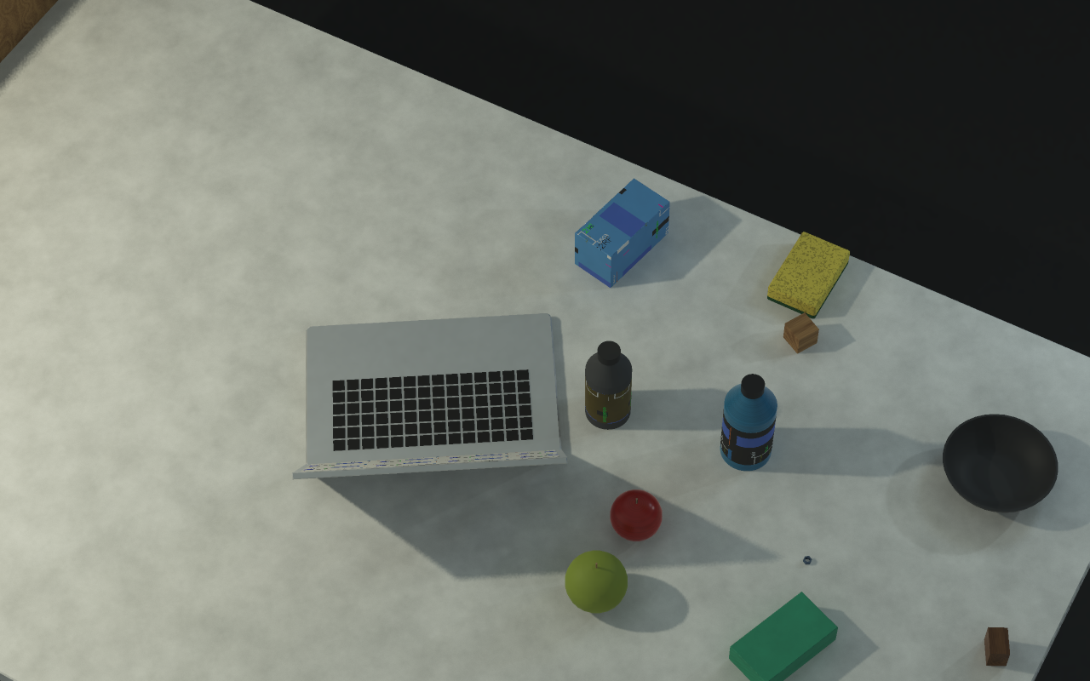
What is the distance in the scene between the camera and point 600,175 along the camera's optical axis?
10.798 ft

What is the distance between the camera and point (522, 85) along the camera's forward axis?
4.22m

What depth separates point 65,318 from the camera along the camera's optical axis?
10.360 ft

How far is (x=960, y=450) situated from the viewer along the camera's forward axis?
300.1 cm

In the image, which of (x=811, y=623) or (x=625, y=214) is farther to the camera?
(x=625, y=214)

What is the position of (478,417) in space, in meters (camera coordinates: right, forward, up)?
(-0.089, 3.041, -0.102)

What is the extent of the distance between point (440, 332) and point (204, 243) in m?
0.38

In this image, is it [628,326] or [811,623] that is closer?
[811,623]

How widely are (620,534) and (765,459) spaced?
226 millimetres

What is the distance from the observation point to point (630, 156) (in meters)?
4.12

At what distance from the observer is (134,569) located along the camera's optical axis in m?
2.93

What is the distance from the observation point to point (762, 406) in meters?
2.91

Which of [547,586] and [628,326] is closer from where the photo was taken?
[547,586]

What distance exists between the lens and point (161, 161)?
130.57 inches

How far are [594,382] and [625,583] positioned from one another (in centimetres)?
27.4

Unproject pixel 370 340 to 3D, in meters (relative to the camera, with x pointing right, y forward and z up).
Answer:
(-0.236, 3.116, -0.001)

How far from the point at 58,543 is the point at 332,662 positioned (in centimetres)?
40.1
